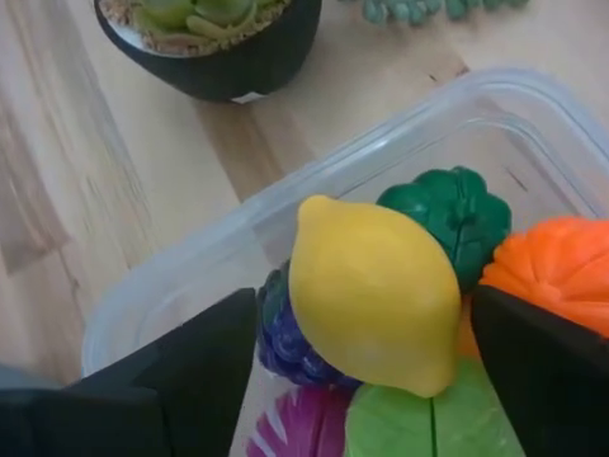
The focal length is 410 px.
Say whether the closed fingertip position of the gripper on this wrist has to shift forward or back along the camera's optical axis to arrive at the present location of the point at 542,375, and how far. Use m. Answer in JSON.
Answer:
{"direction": "back", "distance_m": 0.035}

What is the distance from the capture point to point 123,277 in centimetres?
21.3

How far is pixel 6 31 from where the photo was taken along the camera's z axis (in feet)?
0.909

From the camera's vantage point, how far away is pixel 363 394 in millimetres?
115

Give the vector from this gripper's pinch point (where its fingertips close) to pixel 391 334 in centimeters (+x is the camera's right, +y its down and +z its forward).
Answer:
(0.4, 0.6, -1.2)

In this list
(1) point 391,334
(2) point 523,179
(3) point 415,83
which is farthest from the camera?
(3) point 415,83

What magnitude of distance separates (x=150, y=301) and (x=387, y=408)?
80 millimetres

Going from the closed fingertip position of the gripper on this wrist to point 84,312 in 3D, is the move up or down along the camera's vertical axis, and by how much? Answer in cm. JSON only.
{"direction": "down", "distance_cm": 2.4}

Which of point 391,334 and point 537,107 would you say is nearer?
point 391,334

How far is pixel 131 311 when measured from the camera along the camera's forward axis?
134 mm

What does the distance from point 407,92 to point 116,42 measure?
134 mm

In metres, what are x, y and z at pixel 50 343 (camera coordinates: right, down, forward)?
(-0.128, 0.058, 0.213)

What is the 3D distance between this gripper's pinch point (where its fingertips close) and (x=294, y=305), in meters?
0.019

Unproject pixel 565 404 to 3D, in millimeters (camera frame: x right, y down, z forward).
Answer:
(45, 30, 68)

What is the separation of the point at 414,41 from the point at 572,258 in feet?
0.494

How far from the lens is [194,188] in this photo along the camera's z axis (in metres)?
0.216

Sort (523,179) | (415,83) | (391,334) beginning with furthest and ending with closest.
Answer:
(415,83) > (523,179) > (391,334)

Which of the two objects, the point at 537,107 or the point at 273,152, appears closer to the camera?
the point at 537,107

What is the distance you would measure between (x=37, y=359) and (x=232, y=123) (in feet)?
0.509

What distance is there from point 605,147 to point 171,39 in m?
0.188

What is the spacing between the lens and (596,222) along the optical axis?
0.106 meters

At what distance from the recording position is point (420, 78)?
20.3cm

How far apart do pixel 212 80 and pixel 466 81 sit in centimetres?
10.6

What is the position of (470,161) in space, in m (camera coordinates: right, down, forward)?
(0.077, -0.031, 0.187)

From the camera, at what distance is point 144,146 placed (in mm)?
230

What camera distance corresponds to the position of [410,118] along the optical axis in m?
0.126

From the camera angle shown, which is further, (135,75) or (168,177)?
(135,75)
